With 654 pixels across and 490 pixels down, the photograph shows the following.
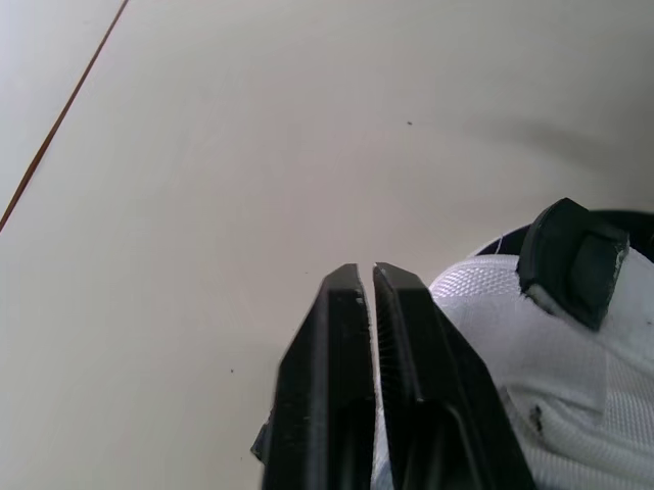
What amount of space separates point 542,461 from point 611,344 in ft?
0.10

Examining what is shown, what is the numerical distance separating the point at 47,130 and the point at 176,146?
66mm

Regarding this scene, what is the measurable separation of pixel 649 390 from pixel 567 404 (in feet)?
0.06

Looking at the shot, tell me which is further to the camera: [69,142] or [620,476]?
[69,142]

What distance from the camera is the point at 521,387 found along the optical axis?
3.57 inches

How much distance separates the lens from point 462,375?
63 millimetres

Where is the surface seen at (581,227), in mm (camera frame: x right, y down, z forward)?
(58, -4, 90)

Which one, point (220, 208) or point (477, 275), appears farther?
point (220, 208)

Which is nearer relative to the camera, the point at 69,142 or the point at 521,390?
the point at 521,390

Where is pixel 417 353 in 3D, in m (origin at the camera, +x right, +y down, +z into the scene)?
(0.015, 0.018, 0.065)

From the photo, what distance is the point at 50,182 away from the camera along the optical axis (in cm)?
17.4

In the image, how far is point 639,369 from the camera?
86mm

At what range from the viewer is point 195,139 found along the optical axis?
0.17m

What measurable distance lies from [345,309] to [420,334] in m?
0.01

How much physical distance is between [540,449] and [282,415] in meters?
0.06

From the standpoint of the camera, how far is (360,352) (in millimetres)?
65

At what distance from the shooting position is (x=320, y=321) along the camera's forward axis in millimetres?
71

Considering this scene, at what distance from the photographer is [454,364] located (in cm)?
6.5

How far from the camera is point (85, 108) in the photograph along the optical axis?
190 mm

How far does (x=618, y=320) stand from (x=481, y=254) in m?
0.04

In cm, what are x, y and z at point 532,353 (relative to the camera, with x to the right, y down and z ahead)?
(4.7, 2.5, 9.0)
